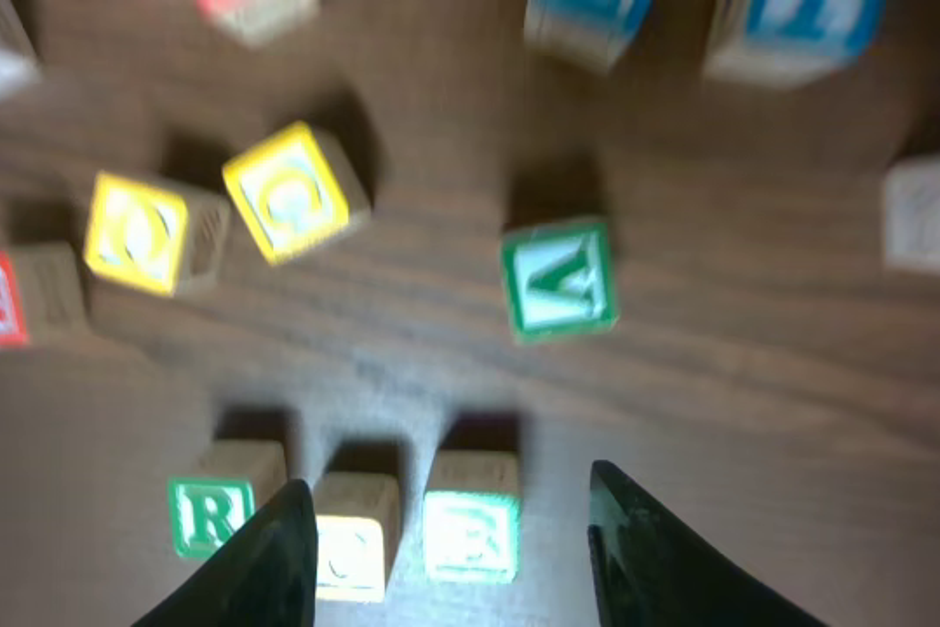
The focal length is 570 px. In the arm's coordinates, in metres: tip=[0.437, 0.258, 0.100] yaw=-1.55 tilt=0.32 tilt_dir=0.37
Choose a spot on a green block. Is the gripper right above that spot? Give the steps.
Green block: pixel (557, 269)
Spot straight below the gripper: (470, 372)
Gap right in the picture ≈ 0.026 m
Gap up in the picture ≈ 0.037 m
Picture right, in the arm's axes = (cos(yaw), sin(yaw)) = (cos(-1.55), sin(-1.55)) = (0.021, -1.000)
Picture up, in the arm's axes = (-sin(yaw), cos(yaw)) = (1.000, 0.021)
Move = gap right · picture right + gap up · picture up = 0.026 · (0.021, -1.000) + 0.037 · (1.000, 0.021) = (0.038, -0.025) m
New position = tip + move = (0.437, 0.258) + (0.038, -0.025) = (0.475, 0.233) m
Length of the move = √(0.038² + (-0.025)²) = 0.045 m
Lined up (within 0.02 m)? 0.045 ≥ 0.02, so no
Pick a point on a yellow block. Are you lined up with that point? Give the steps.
Yellow block: pixel (140, 215)
Spot straight below the gripper: (470, 372)
Gap right in the picture ≈ -0.099 m
Gap up in the picture ≈ 0.053 m
Picture right, in the arm's axes = (cos(yaw), sin(yaw)) = (cos(-1.55), sin(-1.55)) = (0.021, -1.000)
Picture up, in the arm's axes = (-sin(yaw), cos(yaw)) = (1.000, 0.021)
Move = gap right · picture right + gap up · picture up = -0.099 · (0.021, -1.000) + 0.053 · (1.000, 0.021) = (0.051, 0.100) m
New position = tip + move = (0.437, 0.258) + (0.051, 0.100) = (0.488, 0.358) m
Length of the move = √(0.051² + 0.100²) = 0.112 m
Lined up (within 0.02 m)? 0.112 ≥ 0.02, so no
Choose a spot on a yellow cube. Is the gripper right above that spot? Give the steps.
Yellow cube: pixel (295, 188)
Spot straight below the gripper: (470, 372)
Gap right in the picture ≈ -0.050 m
Gap up in the picture ≈ 0.060 m
Picture right, in the arm's axes = (cos(yaw), sin(yaw)) = (cos(-1.55), sin(-1.55)) = (0.021, -1.000)
Picture up, in the arm's axes = (-sin(yaw), cos(yaw)) = (1.000, 0.021)
Move = gap right · picture right + gap up · picture up = -0.050 · (0.021, -1.000) + 0.060 · (1.000, 0.021) = (0.059, 0.051) m
New position = tip + move = (0.437, 0.258) + (0.059, 0.051) = (0.496, 0.309) m
Length of the move = √(0.059² + 0.051²) = 0.078 m
Lined up (within 0.02 m)? 0.078 ≥ 0.02, so no
